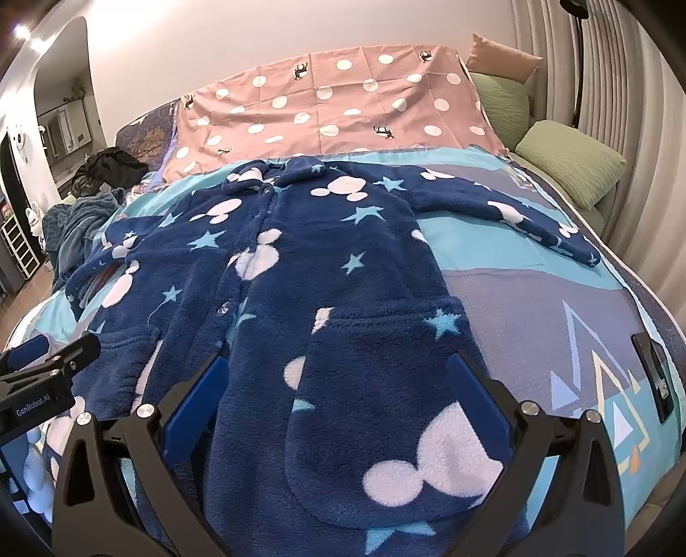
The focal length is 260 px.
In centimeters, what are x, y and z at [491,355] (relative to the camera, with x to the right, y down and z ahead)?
(11.5, 5.8, 17.1)

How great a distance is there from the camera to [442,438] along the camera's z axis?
0.384 feet

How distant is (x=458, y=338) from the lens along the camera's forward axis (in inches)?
6.26

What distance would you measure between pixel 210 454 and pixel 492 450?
14.5 centimetres

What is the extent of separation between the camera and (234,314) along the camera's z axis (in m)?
0.20

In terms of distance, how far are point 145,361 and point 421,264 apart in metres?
0.26

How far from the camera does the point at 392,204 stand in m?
0.32

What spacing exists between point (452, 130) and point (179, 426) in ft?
3.73

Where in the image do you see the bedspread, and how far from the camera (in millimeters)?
(536, 274), 242 millimeters

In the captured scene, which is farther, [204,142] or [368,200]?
[204,142]

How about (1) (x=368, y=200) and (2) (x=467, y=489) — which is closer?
(2) (x=467, y=489)

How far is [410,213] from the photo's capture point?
29.8 cm

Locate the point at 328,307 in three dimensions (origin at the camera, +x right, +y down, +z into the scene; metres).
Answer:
(-0.009, 0.022, 0.209)

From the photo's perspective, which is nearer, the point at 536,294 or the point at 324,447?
the point at 324,447

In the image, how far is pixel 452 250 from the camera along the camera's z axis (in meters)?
0.27

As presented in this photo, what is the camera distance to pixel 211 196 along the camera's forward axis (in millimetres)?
433

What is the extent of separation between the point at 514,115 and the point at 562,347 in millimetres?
1317

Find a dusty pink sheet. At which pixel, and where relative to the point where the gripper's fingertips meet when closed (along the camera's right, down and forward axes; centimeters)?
(343, 107), offset (1.3, -74.7, 79.8)

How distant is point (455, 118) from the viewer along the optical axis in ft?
2.88

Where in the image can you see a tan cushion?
(502, 58)
